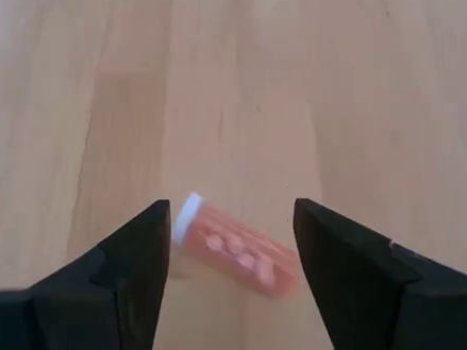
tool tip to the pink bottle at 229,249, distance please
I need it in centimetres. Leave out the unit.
8.2

